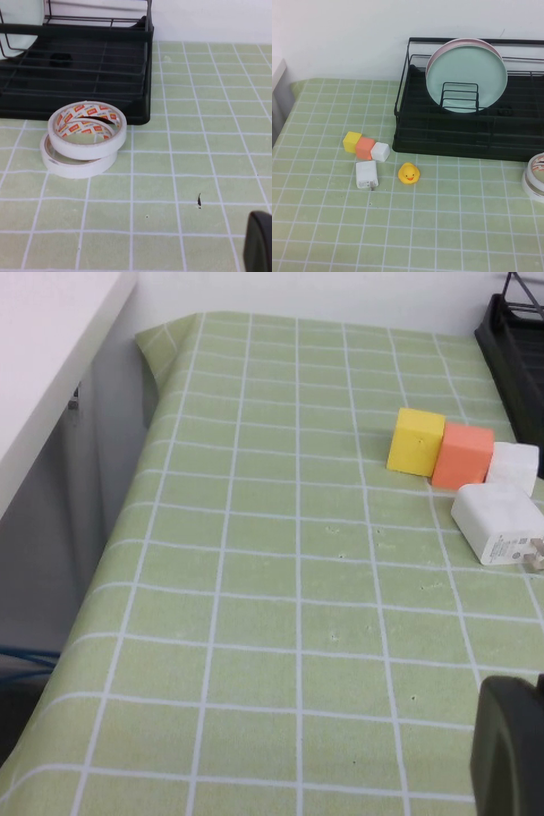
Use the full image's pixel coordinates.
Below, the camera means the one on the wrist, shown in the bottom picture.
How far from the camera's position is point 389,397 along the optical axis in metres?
0.628

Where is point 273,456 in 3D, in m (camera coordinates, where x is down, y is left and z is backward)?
(-0.068, -0.001, -0.529)

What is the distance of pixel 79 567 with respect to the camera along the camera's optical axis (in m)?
0.970

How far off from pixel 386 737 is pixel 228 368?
1.356 feet

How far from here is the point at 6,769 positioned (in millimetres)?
320

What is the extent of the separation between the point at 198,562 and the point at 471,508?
185mm

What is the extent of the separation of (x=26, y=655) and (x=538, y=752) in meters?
1.106

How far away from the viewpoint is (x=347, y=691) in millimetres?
354

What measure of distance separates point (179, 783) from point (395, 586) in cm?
18.6

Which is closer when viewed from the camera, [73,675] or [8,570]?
[73,675]

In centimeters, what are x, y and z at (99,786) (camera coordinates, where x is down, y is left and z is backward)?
(10.7, 7.6, -29.9)

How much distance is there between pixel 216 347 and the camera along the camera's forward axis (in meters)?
0.679

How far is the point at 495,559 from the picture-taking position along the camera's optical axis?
0.445 m

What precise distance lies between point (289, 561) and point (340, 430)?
7.07 inches

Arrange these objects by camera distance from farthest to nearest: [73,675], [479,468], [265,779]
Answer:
[479,468], [73,675], [265,779]

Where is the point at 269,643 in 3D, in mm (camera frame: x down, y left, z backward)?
(55, 2, -376)

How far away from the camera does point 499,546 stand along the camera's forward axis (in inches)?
17.34

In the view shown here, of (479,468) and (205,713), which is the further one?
(479,468)

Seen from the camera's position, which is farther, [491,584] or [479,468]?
[479,468]

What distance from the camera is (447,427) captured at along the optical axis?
51.1 centimetres

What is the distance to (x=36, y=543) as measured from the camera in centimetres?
94.7

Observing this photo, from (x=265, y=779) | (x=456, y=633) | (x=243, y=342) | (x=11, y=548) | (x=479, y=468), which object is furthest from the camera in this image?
(x=11, y=548)

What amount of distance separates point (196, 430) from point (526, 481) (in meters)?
0.253
